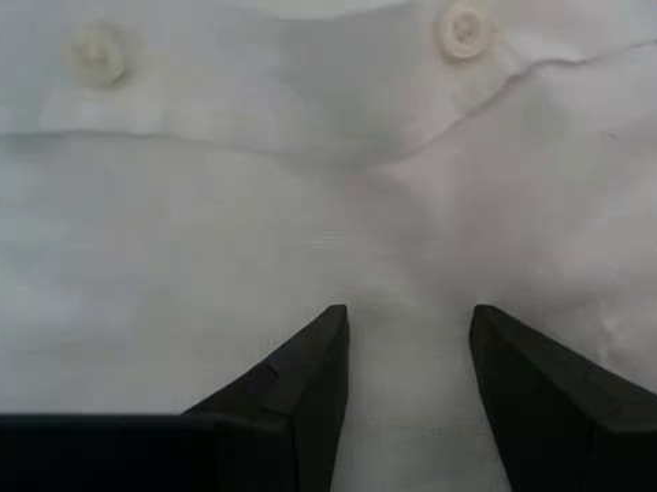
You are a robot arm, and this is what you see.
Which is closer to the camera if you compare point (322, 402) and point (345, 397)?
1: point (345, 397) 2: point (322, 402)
2
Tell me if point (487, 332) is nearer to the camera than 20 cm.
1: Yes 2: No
1
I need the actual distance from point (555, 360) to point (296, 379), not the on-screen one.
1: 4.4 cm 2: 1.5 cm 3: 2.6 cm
1
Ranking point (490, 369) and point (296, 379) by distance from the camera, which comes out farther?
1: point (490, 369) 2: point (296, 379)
1
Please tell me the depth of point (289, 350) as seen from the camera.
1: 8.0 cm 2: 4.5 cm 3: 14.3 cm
1
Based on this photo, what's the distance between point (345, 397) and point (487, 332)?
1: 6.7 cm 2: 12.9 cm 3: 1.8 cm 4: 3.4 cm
4
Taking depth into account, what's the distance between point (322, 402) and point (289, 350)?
1.1 cm
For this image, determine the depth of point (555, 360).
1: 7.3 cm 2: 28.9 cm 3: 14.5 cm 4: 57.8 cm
1
